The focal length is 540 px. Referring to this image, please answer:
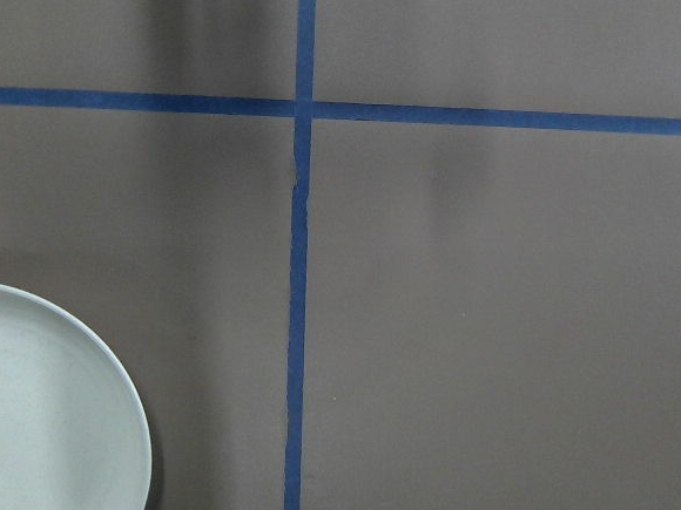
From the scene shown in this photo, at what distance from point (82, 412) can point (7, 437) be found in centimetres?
4.9

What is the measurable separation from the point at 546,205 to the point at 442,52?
11.4 centimetres

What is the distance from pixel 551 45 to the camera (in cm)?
33.0

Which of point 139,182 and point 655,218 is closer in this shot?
point 139,182

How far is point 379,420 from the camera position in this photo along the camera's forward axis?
34.2cm

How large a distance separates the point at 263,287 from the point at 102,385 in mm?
111

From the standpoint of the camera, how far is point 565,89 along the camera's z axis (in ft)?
1.092

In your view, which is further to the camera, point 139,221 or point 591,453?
point 591,453

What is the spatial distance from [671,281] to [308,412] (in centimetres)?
24.7

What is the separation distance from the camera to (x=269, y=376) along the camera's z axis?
33.6 cm

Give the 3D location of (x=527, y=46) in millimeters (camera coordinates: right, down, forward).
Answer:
(114, -127, 329)

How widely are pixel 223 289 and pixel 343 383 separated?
0.095 m

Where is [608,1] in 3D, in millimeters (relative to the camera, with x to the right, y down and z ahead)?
(164, -155, 331)

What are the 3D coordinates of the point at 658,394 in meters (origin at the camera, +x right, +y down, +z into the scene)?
(0.209, 0.092, 0.353)

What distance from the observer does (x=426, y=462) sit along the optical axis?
34.6 cm

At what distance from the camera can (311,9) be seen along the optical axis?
32.0 centimetres

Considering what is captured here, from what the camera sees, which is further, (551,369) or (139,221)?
(551,369)

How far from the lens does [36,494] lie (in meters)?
0.331

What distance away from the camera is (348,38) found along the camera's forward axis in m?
0.323

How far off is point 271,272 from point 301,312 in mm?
30

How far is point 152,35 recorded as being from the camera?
0.316 m
